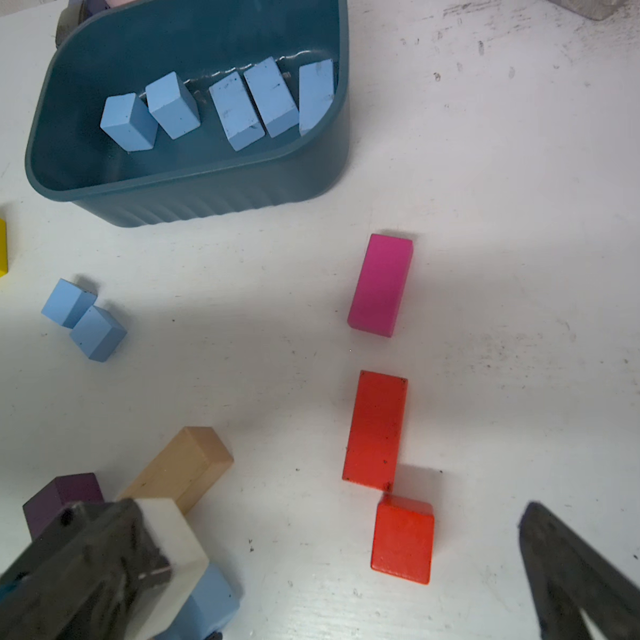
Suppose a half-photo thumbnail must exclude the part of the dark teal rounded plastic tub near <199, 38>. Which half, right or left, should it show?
Right.

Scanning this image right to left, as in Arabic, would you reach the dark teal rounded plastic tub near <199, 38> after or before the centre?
After.

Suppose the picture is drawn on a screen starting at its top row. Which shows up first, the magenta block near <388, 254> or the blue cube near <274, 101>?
The blue cube.

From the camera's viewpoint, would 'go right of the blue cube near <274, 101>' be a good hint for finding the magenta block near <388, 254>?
Yes.

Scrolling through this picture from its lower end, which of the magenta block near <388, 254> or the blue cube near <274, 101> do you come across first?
The magenta block.

